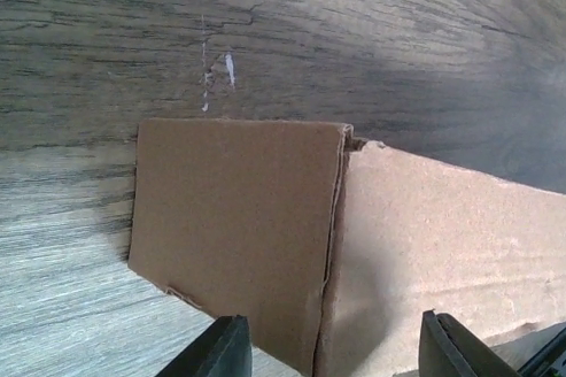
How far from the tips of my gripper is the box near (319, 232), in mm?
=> 24
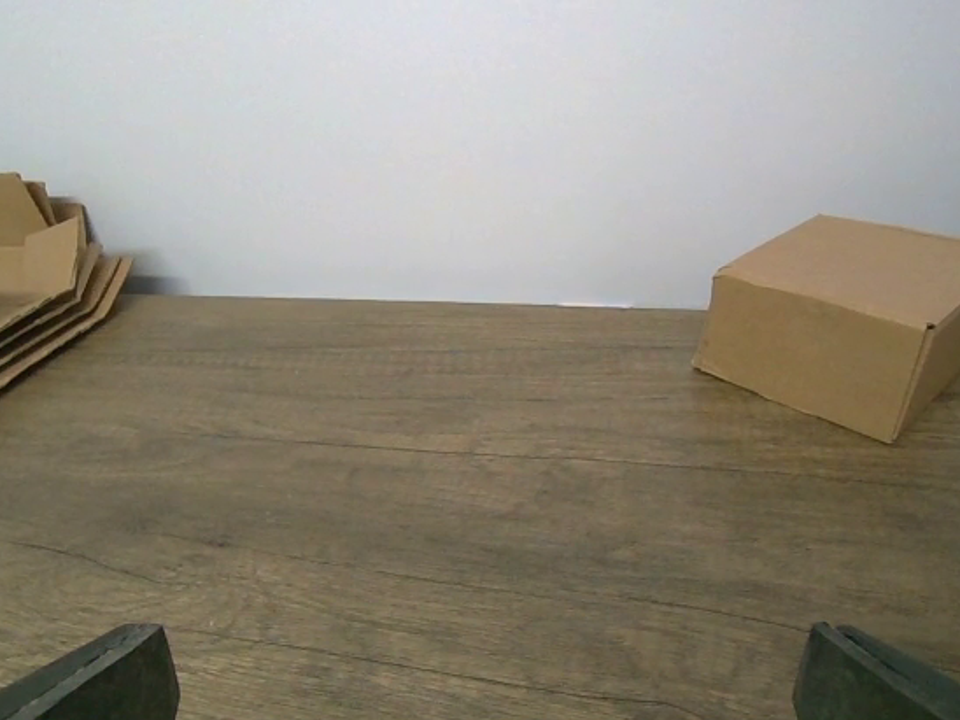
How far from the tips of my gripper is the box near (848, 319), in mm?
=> 278
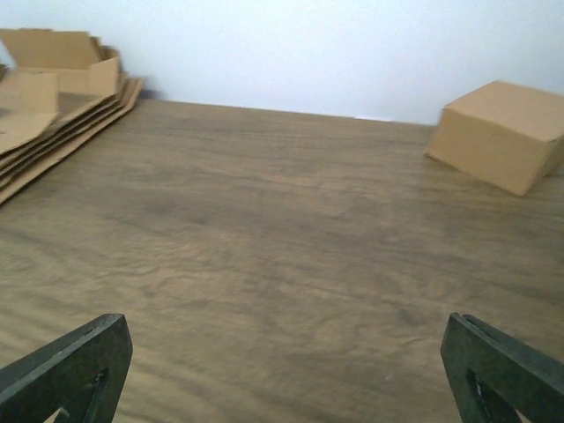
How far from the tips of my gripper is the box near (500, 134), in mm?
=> 318
